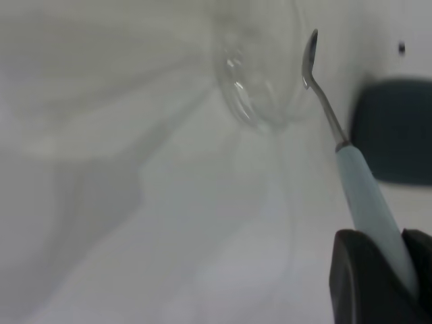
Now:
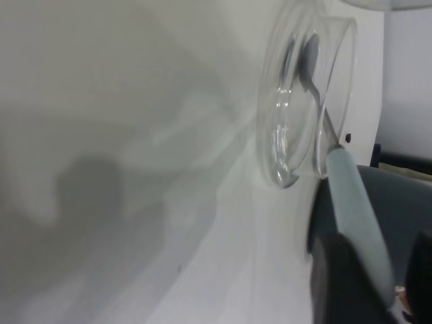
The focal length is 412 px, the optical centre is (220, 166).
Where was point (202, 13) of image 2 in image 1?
[151, 13]
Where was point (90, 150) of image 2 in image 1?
[83, 121]
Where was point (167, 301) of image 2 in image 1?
[176, 211]
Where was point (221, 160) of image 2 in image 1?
[203, 110]
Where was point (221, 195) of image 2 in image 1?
[212, 135]
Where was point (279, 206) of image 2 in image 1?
[294, 137]
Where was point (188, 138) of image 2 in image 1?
[164, 100]
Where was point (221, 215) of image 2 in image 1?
[216, 150]
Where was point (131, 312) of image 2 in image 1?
[145, 216]
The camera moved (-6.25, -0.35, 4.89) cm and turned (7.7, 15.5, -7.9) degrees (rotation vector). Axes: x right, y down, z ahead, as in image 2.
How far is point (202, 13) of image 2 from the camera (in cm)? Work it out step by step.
In image 1: (151, 13)
Lens distortion: small
Corrected for the turn = (151, 13) rotated by (-7.7, -15.5, 7.9) degrees = (54, 48)
Disparity in x = 54 - 202 = -148 px
Pixels from centre = 54 - 220 = -166 px
Depth = (focal length * move right - pixels from centre * move ahead) / disparity = (412 * (-6.25) - (-166) * 4.89) / (-148) = (-2575 - (-811.74)) / (-148) = -1763.26 / (-148) = 11.9 cm
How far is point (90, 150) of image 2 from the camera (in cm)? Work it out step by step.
In image 1: (83, 121)
Lens distortion: small
Corrected for the turn = (83, 121) rotated by (-7.7, -15.5, 7.9) degrees = (-49, 145)
Disparity in x = -49 - 90 = -139 px
Pixels from centre = -49 - 220 = -269 px
Depth = (focal length * move right - pixels from centre * move ahead) / disparity = (412 * (-6.25) - (-269) * 4.89) / (-139) = (-2575 - (-1315.41)) / (-139) = -1259.59 / (-139) = 9.1 cm
